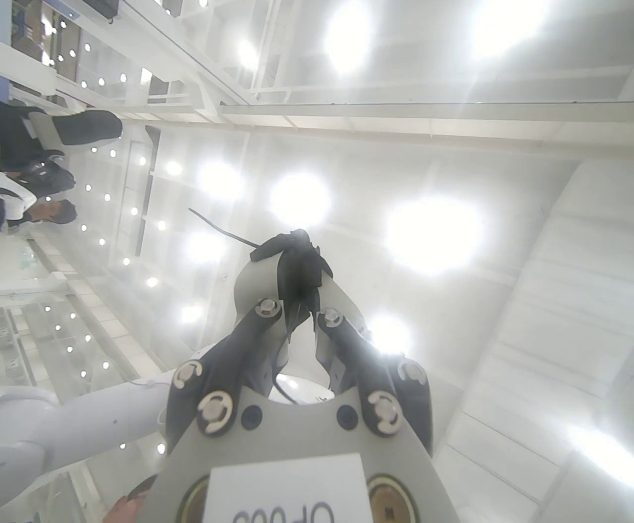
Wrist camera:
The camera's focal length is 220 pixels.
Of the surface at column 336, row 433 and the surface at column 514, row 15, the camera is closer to the surface at column 336, row 433.
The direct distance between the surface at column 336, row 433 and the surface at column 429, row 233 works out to 5.4 m.
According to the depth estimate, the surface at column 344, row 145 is 5.0 m from the camera.
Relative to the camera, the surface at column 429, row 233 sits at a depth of 4.7 m.
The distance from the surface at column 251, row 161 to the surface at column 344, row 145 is 2.4 m.
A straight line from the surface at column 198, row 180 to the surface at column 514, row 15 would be 6.8 m long.
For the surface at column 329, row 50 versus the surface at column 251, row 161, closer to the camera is the surface at column 329, row 50.
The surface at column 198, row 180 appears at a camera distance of 6.1 m.
